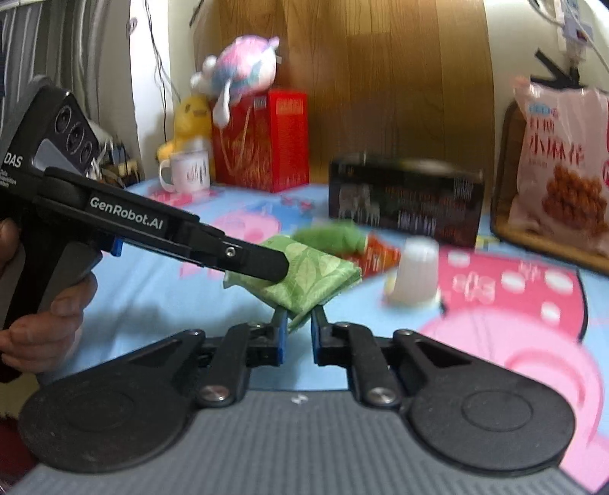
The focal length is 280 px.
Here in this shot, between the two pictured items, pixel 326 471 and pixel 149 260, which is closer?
pixel 326 471

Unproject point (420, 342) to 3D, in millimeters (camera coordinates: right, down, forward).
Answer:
(38, 31, 78)

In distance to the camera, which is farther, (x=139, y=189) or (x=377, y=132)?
(x=139, y=189)

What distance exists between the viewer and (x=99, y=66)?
2.451 feet

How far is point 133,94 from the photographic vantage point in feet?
2.235

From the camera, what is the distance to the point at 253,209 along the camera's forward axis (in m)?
0.440

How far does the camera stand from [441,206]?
0.962ft

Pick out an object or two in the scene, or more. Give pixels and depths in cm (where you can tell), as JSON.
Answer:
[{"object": "upturned white cup", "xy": [414, 274], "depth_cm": 20.5}, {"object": "large pink snack bag", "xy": [563, 167]}, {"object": "dark box", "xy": [407, 198], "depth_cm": 31.5}, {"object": "red gift bag", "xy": [263, 144], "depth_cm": 50.0}, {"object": "white mug", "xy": [188, 171], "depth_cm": 54.5}]

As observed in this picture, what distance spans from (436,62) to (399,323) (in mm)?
423

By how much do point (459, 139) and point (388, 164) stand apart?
0.684ft

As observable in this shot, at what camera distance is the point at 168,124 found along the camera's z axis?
819 millimetres

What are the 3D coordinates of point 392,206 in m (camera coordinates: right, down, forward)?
(0.116, -0.044, 0.330)

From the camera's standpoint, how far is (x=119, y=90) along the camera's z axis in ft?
2.340

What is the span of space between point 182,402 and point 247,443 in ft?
0.061

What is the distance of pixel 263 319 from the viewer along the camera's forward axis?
21.2 centimetres

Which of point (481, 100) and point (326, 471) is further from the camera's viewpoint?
point (481, 100)

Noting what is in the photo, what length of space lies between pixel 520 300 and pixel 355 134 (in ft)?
1.405

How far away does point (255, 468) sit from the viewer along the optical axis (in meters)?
0.036
